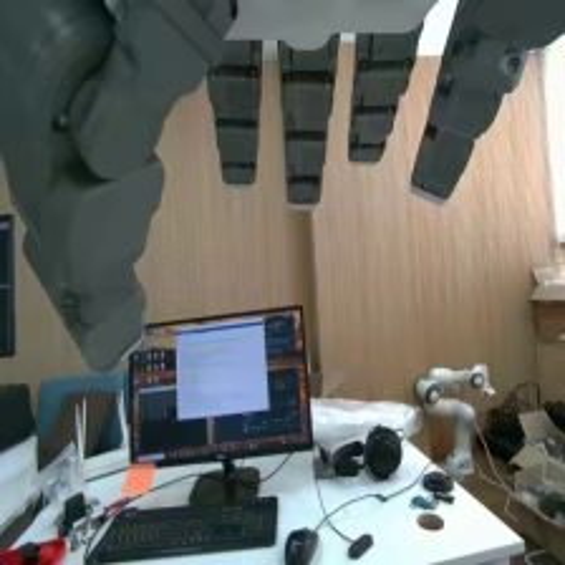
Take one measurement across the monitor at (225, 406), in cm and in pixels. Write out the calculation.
Real size ≈ 52.4 cm
Opposite edges: (131, 413), (308, 401)
Apparent size = √((308 − 131)² + (413 − 401)²) = 177 px
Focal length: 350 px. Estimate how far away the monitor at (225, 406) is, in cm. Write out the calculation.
Depth = focal length × real size / apparent size = 350 × 52.4 / 177 = 103.6 cm
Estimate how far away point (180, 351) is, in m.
1.05
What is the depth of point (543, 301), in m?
2.71
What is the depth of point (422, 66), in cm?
271.2
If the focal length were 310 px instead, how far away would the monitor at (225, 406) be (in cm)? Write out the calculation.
Depth = focal length × real size / apparent size = 310 × 52.4 / 177 = 91.8 cm
